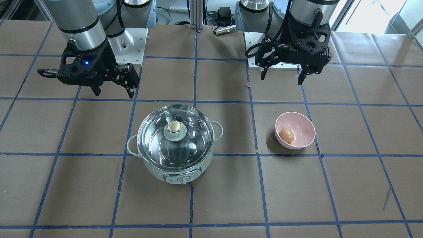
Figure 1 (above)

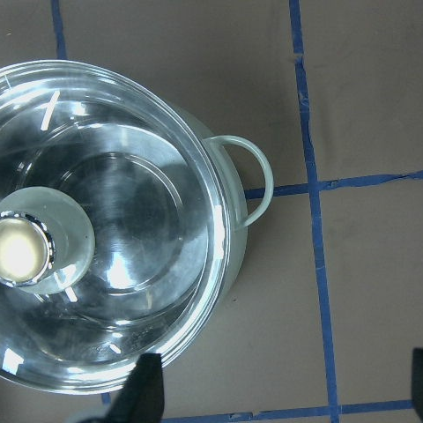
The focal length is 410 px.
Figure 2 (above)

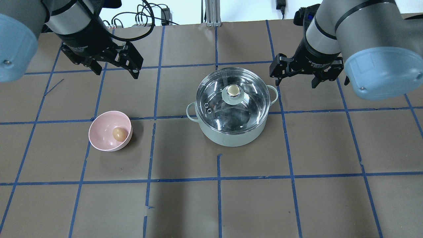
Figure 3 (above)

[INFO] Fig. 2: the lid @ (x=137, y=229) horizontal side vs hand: Left.
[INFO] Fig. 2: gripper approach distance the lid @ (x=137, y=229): 23.6cm.
